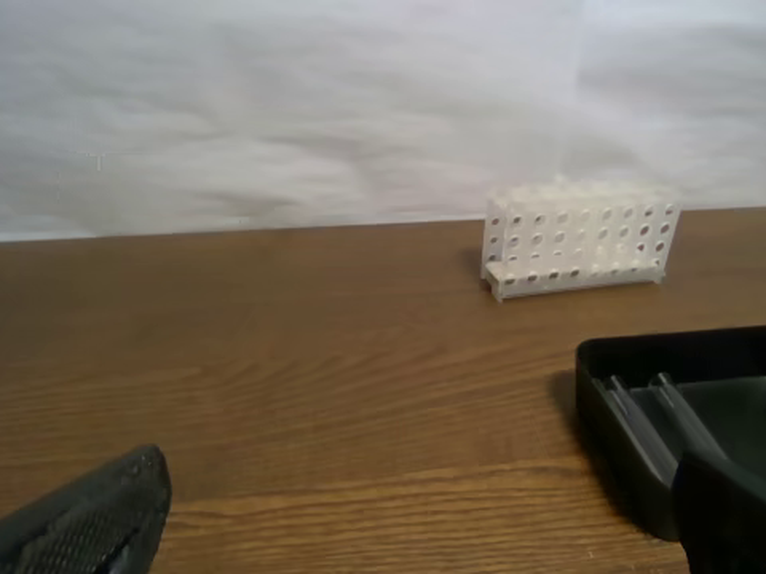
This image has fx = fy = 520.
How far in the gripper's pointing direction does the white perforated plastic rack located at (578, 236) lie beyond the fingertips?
37.8 cm.
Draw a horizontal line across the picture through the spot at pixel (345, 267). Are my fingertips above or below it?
Below.
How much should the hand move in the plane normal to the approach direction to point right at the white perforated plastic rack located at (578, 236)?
13.6 cm right, 9.3 cm down.
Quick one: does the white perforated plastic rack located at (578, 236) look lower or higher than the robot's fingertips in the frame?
Higher.
